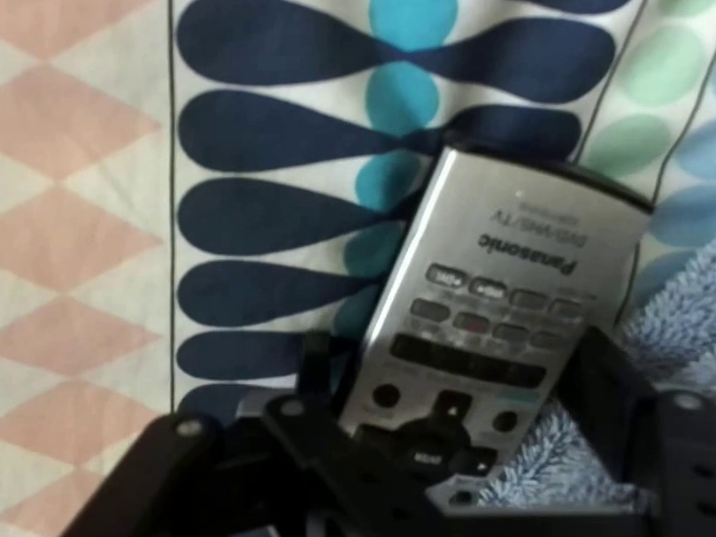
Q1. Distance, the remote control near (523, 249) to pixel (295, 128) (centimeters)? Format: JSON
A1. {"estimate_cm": 5.6}

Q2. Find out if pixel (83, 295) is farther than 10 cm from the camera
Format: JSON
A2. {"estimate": true}

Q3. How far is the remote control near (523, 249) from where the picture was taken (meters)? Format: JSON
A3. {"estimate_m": 0.143}

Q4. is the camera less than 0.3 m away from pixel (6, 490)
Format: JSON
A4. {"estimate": true}

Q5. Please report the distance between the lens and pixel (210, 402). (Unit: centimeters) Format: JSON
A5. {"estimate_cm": 16.5}

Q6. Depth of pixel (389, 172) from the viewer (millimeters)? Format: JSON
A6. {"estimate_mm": 146}

